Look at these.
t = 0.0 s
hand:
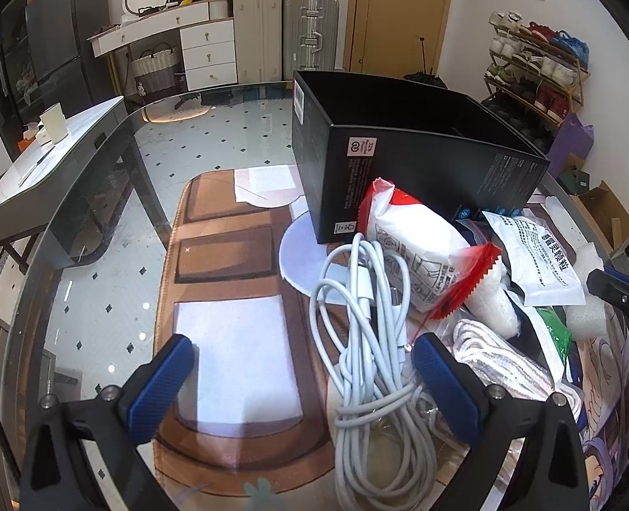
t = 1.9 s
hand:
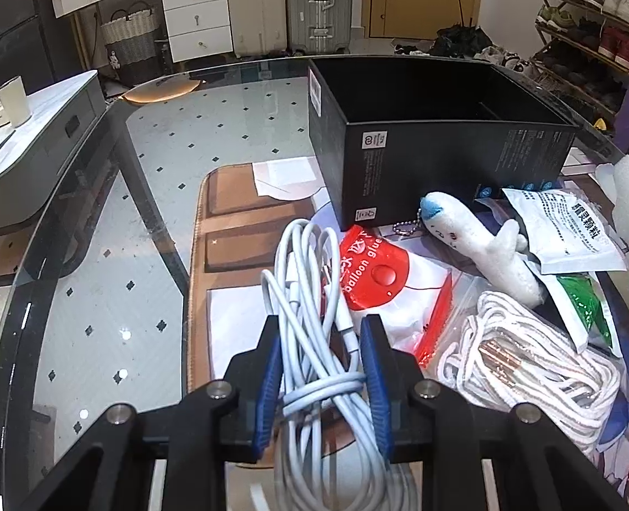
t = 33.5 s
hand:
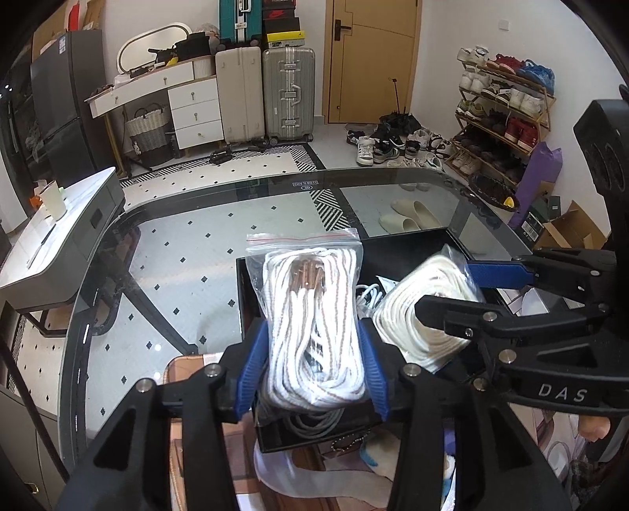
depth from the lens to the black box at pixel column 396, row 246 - 18.1 cm
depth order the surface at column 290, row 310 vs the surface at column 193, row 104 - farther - the surface at column 193, row 104
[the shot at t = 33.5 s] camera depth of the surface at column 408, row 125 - 176.2 cm
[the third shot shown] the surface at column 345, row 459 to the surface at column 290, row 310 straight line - 12.0 cm
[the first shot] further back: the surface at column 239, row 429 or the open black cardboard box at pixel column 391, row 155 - the open black cardboard box at pixel column 391, row 155
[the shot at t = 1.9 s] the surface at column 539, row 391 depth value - 11.7 cm
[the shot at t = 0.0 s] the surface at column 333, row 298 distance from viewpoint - 13.1 cm
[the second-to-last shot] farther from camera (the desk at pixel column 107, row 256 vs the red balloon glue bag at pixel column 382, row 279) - the desk
